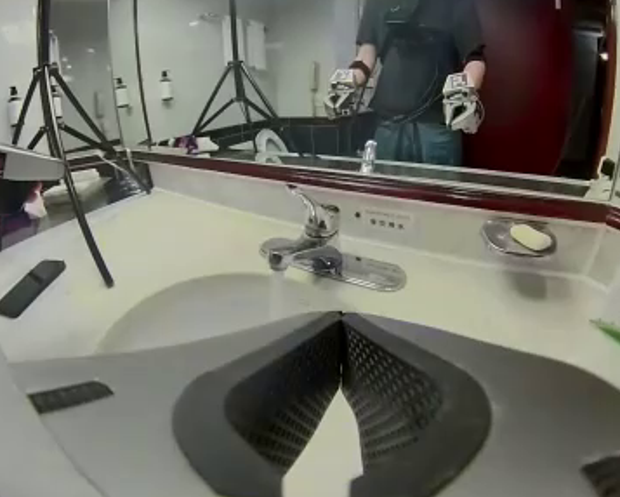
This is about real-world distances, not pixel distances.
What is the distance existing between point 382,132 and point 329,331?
109.7 centimetres

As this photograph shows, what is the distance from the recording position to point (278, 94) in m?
1.874

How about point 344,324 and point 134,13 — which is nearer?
point 344,324

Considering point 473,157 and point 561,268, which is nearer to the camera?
point 561,268

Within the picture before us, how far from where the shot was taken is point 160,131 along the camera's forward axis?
1296 mm

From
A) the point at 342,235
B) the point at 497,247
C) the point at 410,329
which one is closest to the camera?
the point at 410,329

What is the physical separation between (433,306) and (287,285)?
22.0cm

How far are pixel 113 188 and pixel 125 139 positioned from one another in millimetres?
522

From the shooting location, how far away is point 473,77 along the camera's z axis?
0.636 m

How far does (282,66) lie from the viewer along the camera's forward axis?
5.673 ft

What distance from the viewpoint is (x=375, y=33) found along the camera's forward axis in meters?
0.792

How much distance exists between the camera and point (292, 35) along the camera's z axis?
61.74 inches

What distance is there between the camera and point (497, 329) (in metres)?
0.293

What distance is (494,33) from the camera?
2.894 ft

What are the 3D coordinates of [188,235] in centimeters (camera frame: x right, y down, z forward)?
(-27.5, -2.1, 58.5)

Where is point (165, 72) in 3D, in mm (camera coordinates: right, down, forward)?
(-835, -906, 1154)

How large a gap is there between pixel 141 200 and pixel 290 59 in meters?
1.605

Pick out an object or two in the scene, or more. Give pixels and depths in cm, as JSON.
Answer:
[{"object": "faucet", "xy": [316, 240], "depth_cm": 40.0}]
